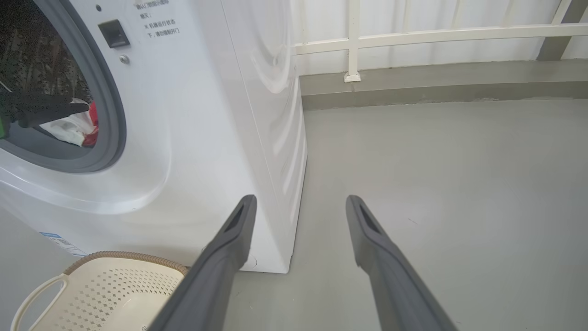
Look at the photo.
Q: Find the depth of the white railing at (x=413, y=37). Give it in centimetres. Reply in plain English.
A: Approximately 94.4 cm.
Q: For this photo, is pixel (x=274, y=144) or pixel (x=392, y=89) closer to the camera? Reply in plain English.
A: It's pixel (x=274, y=144).
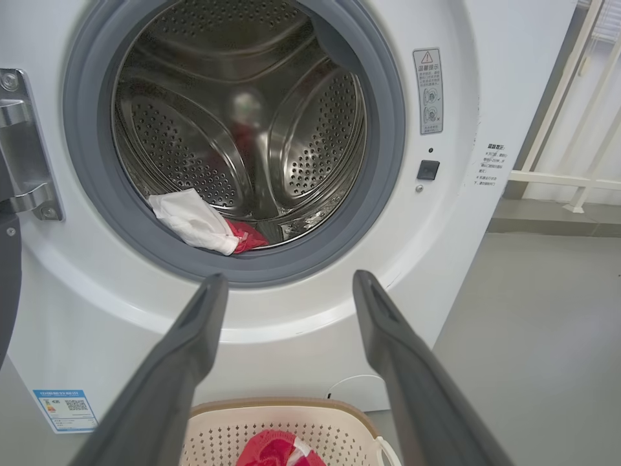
Q: Find the depth of pixel (x=38, y=274). Give it in centimetres. Reply in plain English.
A: Approximately 32.1 cm.
Q: For this photo, is pixel (x=218, y=251) or pixel (x=110, y=272) closer to the camera? Reply in plain English.
A: It's pixel (x=110, y=272).
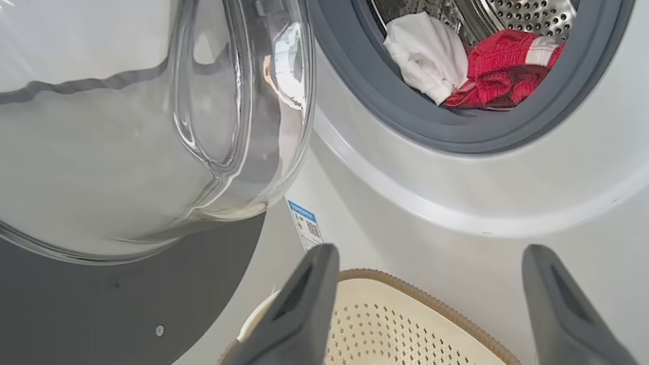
Q: Find the depth of pixel (x=507, y=96). Give it in centimetres. Reply in plain English.
A: Approximately 45.9 cm.
Q: For this photo, is pixel (x=446, y=245) or pixel (x=574, y=52) closer to the camera? Reply in plain English.
A: It's pixel (x=574, y=52).
